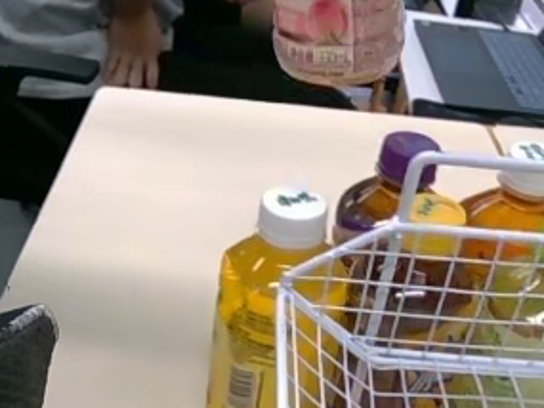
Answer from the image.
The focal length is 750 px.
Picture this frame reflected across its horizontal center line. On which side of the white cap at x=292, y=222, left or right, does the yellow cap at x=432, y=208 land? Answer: right
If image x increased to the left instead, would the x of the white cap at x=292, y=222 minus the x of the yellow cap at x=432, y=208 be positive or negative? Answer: positive
